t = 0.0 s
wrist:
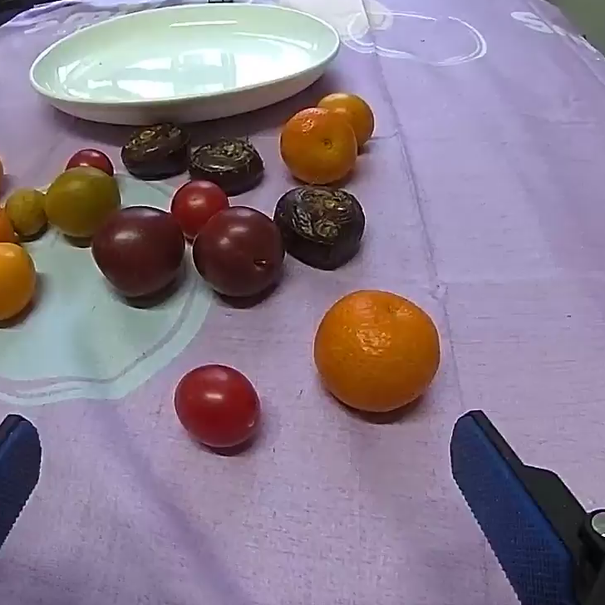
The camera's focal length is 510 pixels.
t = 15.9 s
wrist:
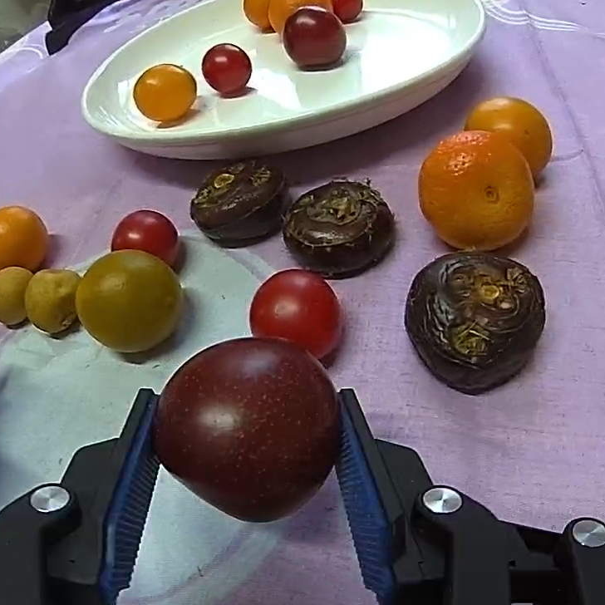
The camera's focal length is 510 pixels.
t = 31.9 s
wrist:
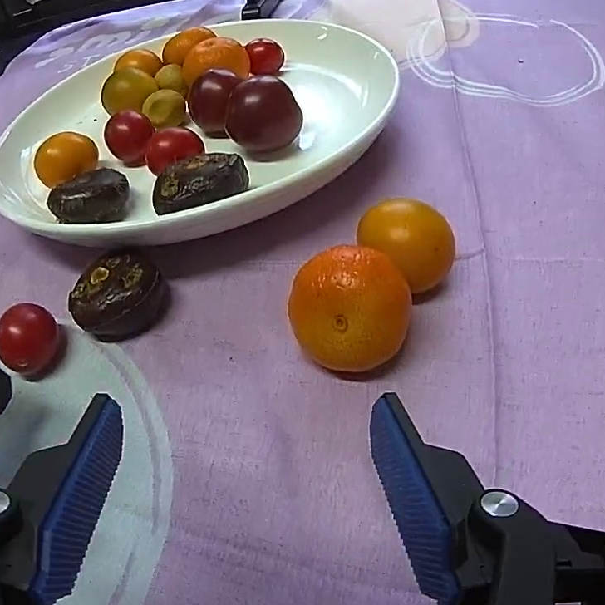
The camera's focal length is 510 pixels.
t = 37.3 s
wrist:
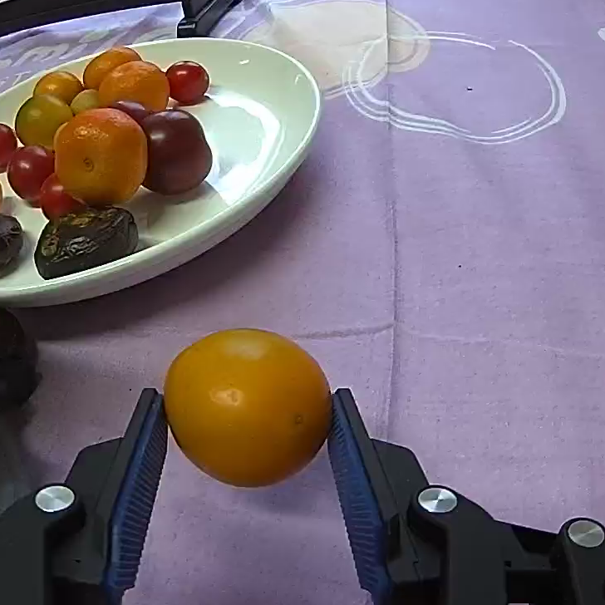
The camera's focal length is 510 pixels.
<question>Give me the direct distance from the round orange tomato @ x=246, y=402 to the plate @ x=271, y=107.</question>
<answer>223 mm</answer>
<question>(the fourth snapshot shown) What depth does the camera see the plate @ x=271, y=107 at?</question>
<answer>289 mm</answer>
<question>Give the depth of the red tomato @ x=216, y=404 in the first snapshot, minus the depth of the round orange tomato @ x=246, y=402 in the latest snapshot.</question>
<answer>63 mm</answer>
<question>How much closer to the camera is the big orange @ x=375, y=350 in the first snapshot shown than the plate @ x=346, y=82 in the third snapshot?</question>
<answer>140 mm</answer>
